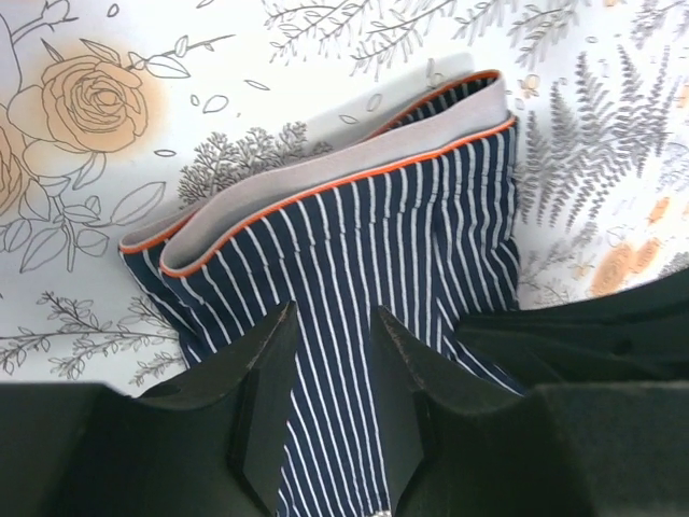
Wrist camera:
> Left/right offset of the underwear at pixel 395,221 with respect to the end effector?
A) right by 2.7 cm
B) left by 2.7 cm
A
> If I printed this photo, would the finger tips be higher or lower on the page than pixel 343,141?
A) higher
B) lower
B
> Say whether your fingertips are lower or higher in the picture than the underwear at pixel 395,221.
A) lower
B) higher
A
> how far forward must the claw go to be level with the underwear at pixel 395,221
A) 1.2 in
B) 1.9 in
B
